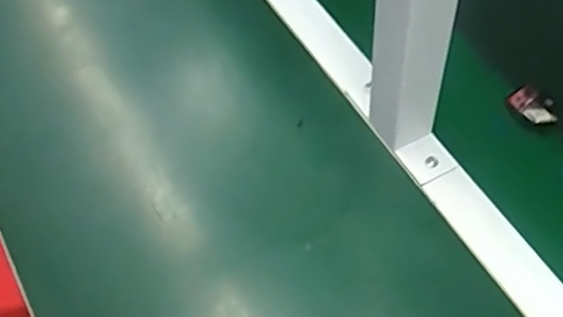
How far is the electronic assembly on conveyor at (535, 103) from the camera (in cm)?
54.5
